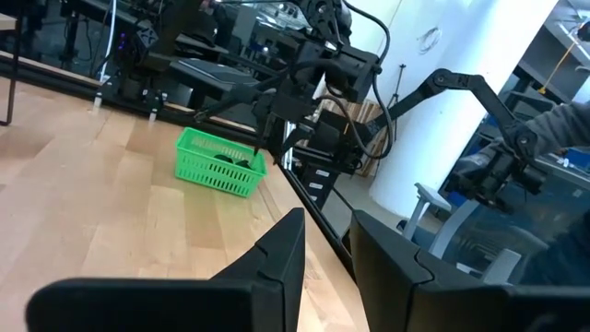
If I drew a straight line from the basket at <219, 162> to the spot at <43, 261>, how long would it be? Give it in metres.
0.271m
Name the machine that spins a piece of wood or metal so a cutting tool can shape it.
A lathe
camera to the spot at <152, 252> longer than camera to the spot at <43, 261>? Return a boolean.
true
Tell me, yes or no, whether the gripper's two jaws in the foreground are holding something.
No, there is nothing between the two jaws.
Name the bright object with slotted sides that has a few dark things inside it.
It is a green plastic basket.
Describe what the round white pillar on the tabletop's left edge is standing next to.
The thick white pillar isn't on the left edge of the tabletop; it stands on the floor over on the right side of the photo.
